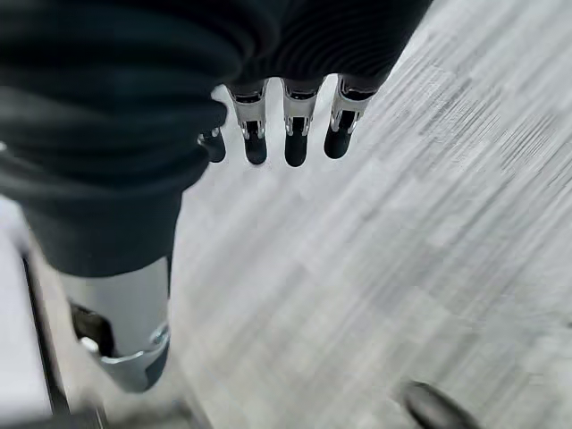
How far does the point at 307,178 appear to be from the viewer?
26.70 inches

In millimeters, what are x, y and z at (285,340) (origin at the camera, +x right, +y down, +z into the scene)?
(28, 235, 587)

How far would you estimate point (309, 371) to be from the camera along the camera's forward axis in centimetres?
55.8

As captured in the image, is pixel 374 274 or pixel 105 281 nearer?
pixel 105 281

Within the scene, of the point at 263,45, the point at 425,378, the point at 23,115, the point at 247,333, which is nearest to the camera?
the point at 23,115

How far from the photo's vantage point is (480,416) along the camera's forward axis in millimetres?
470

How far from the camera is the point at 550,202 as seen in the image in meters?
0.521

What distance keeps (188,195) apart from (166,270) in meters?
0.754

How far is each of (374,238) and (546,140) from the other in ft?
1.260

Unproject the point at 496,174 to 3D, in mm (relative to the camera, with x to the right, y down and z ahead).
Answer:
(450, -108, 557)

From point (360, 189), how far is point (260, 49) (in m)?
0.596

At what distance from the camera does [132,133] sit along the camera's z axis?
0.052 metres

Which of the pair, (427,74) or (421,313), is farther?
(427,74)

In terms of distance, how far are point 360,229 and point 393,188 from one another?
11.5cm

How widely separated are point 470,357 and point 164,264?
61.5cm

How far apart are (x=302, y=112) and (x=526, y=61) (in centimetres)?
75.7

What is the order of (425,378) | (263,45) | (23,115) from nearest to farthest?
(23,115), (263,45), (425,378)

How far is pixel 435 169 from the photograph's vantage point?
0.590 metres

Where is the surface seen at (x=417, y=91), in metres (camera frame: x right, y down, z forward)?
(0.341, -0.322, 0.654)

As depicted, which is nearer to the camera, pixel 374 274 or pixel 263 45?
pixel 263 45

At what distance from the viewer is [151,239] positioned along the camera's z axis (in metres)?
0.065

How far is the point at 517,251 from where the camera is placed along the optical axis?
1.708 ft

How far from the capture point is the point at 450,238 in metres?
0.553
